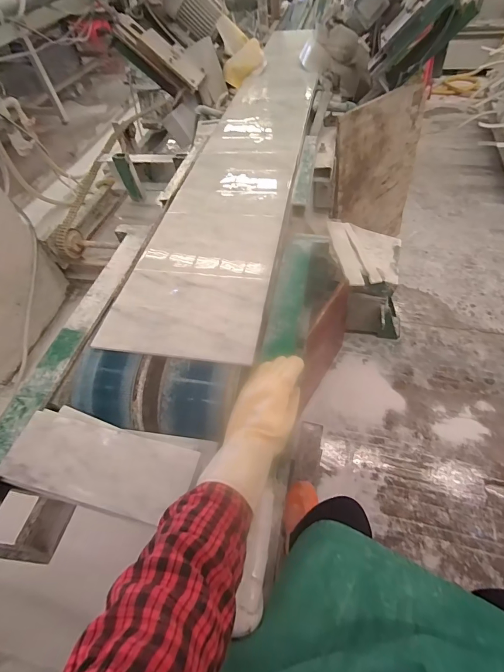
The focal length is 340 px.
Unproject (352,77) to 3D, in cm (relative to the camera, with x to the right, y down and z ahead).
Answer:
(43.3, -110.6, 133.1)

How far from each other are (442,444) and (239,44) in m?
1.714

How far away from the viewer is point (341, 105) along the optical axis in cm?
111.8

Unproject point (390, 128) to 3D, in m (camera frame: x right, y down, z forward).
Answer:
(0.543, -0.811, 1.225)

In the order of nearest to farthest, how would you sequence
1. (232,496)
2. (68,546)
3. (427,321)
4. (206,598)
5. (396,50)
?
(206,598)
(232,496)
(396,50)
(68,546)
(427,321)

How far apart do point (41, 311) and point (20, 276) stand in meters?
0.187

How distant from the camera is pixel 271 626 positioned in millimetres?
467

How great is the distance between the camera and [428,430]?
120.7 centimetres

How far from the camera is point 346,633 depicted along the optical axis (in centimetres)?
45.6

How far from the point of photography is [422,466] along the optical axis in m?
1.149

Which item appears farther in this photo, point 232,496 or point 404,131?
point 404,131

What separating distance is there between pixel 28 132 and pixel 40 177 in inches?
12.39

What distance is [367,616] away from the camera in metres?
0.475

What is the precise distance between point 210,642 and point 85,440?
393 millimetres

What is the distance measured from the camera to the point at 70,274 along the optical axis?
5.618 feet

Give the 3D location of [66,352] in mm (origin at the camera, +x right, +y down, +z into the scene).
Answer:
(-361, 27, 702)

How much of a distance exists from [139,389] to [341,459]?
0.835 meters

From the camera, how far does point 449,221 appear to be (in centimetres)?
176.0

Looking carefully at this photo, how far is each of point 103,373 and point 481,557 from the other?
113.8 centimetres

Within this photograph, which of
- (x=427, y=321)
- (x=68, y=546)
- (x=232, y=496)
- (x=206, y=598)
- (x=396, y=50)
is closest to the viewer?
(x=206, y=598)

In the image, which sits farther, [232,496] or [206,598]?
[232,496]

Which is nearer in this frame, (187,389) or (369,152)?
(187,389)

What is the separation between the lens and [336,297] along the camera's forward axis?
107.1 centimetres
